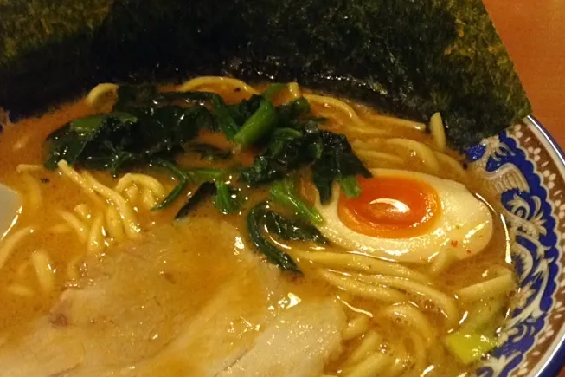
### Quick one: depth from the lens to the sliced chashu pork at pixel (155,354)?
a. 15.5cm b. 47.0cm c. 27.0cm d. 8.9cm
c

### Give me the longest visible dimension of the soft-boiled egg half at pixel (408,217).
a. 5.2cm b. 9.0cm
a

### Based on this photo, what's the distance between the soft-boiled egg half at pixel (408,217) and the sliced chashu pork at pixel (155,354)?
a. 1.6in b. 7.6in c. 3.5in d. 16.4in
c

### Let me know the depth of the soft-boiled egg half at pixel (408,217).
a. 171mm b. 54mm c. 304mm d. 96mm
c

